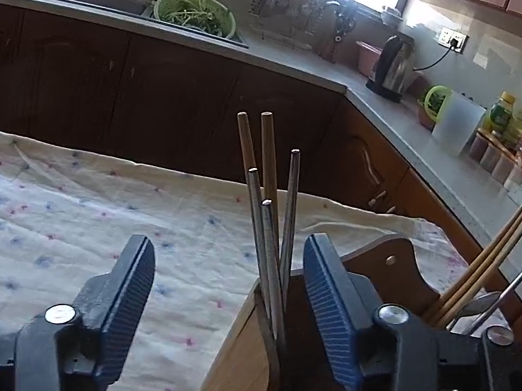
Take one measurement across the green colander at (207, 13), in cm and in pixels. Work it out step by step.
Actual size ~ 29.3 cm
Endpoints: (158, 0), (235, 21)
Size in the image = sqrt((235 - 158)**2 + (21 - 0)**2) = 80 px
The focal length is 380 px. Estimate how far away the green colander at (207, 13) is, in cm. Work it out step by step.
Distance = focal length * actual size / size in the image = 380 * 29.3 / 80 = 139.2 cm
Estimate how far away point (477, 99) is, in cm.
123.0
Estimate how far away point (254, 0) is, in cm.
142.3
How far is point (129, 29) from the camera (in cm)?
106.2
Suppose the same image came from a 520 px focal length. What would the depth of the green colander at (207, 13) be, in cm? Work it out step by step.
Distance = focal length * actual size / size in the image = 520 * 29.3 / 80 = 190.4 cm
